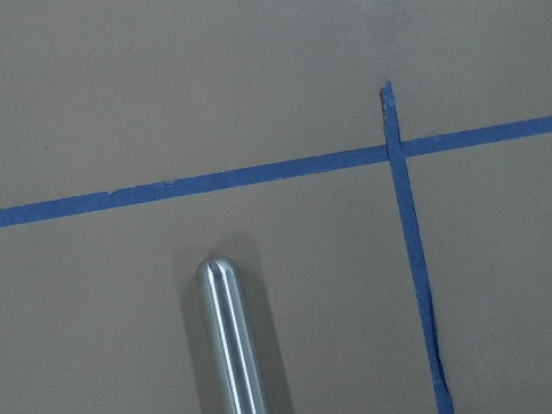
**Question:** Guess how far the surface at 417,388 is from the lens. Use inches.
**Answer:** 12.3 inches

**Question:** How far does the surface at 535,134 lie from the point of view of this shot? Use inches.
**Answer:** 13.1 inches

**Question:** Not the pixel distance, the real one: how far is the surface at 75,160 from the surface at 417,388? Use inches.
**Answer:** 9.2 inches

